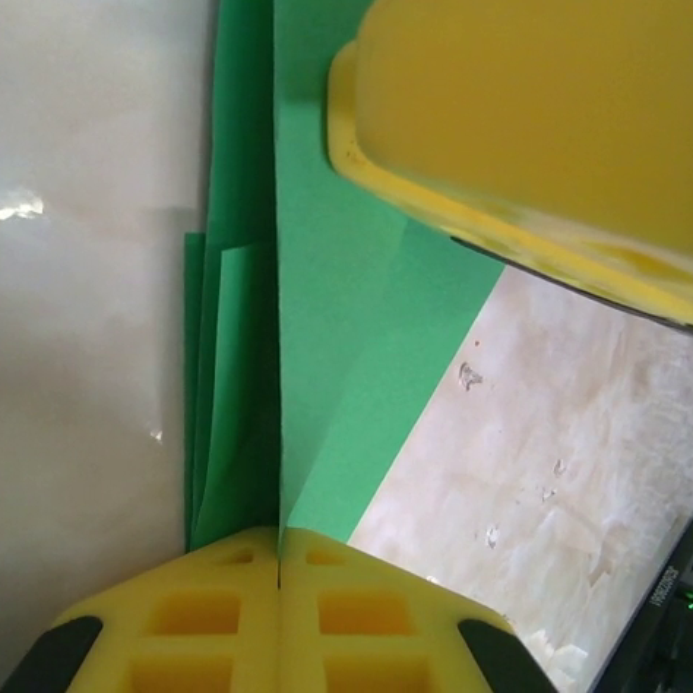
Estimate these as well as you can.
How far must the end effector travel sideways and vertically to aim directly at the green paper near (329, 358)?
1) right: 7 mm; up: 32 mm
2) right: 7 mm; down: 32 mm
1
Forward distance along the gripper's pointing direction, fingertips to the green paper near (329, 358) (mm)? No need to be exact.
9 mm
